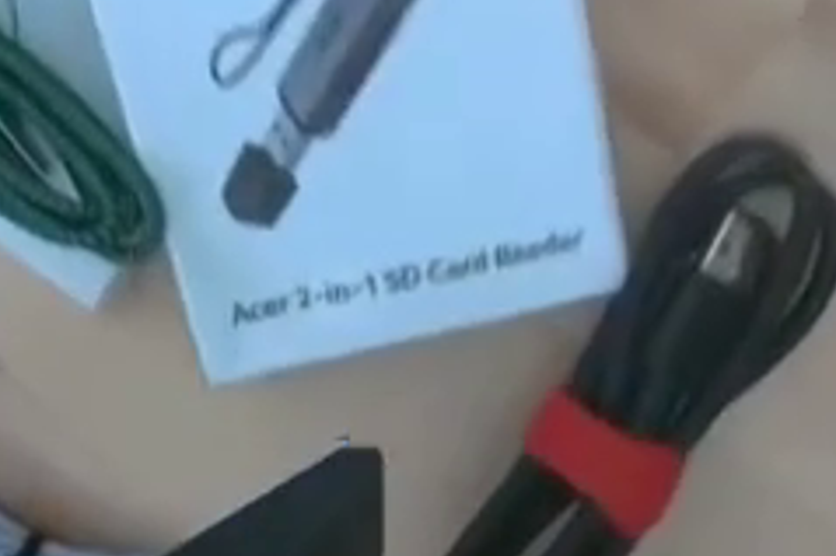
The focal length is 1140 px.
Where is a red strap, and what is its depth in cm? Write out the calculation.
Position in the image: (624, 466)
Opposite edges: (533, 431), (669, 503)
Size in pixels = √((669 − 533)² + (503 − 431)²) = 154 px
True size ≈ 3.0 cm
Distance = focal length × true size ÷ size in pixels = 1140 × 3.0 ÷ 154 = 22.2 cm
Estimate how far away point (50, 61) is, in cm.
21.4
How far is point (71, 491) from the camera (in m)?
0.25
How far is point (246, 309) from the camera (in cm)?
21.2
